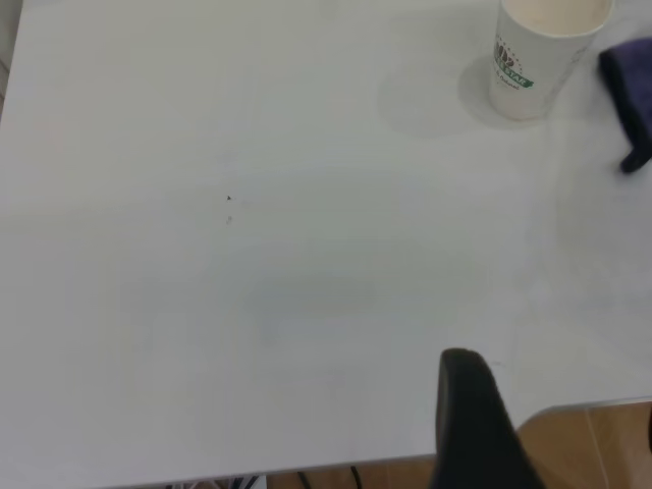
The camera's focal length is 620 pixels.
1. Would pixel (61, 92) be farther from the viewpoint than the cup near (540, 53)? Format: JSON
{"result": true}
2. Please determine how far apart the cup near (540, 53) and pixel (173, 441) are. Measure in m. Format: JSON
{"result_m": 0.406}
3. What's the depth of pixel (177, 264) in this frame (m)? Format: JSON
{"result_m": 0.527}
4. distance camera pixel (396, 388)
Measure in m. Format: JSON
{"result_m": 0.472}
5. Can you tell if pixel (38, 439) is more than 0.2 m away from the camera? Format: JSON
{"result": true}
6. Depth reading at pixel (96, 312) (m)? Format: JSON
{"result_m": 0.511}
7. depth of pixel (173, 441)
Measure in m. Format: JSON
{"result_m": 0.463}
